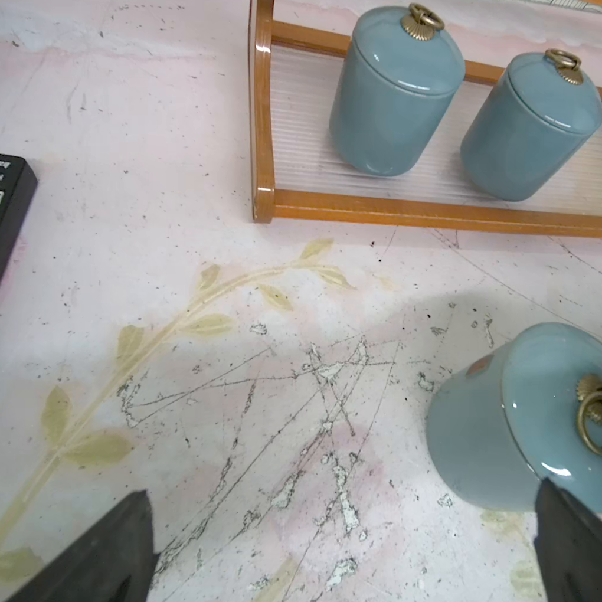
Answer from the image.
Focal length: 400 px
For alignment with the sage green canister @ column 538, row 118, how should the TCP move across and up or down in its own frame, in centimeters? 12.6 cm to the right, 6.4 cm up.
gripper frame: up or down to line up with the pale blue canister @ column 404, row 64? Up.
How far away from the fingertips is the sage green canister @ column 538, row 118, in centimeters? 26.1 cm.
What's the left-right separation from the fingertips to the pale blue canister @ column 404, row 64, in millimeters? 33 mm to the right.
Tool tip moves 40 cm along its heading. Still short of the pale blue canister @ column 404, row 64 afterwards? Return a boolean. False
